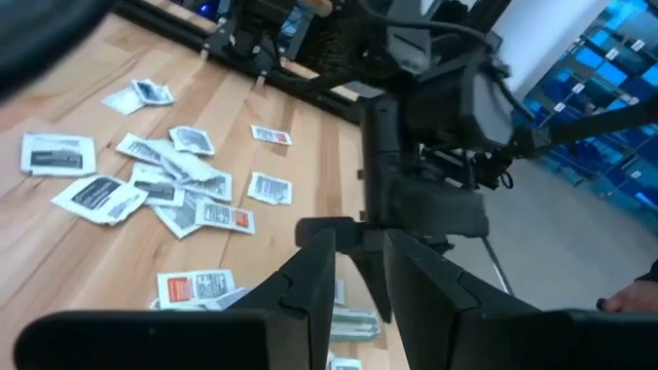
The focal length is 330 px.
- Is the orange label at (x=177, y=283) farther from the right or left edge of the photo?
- Right.
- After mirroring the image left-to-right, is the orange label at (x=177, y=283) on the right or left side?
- Right.
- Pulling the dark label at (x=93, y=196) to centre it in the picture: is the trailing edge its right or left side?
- Left.
